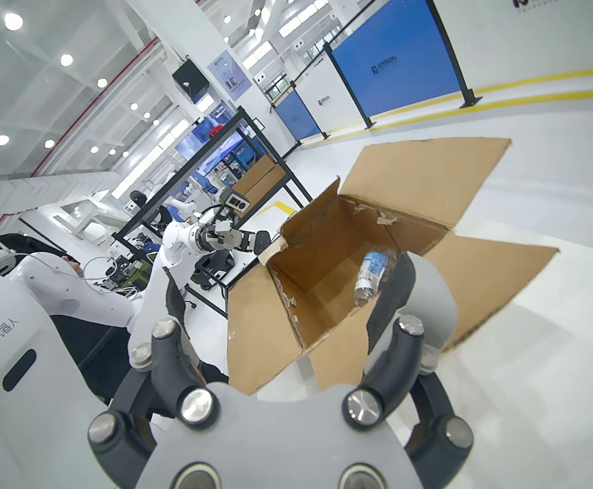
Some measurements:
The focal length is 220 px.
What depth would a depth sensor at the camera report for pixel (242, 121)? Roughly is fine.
Approx. 95 cm.

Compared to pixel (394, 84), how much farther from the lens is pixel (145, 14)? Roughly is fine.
Approx. 86 cm.

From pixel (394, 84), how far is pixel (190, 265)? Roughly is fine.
Approx. 269 cm.

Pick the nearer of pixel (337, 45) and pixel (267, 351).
Pixel (267, 351).

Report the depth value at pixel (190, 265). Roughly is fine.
Approx. 59 cm.

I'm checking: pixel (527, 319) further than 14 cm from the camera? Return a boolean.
True

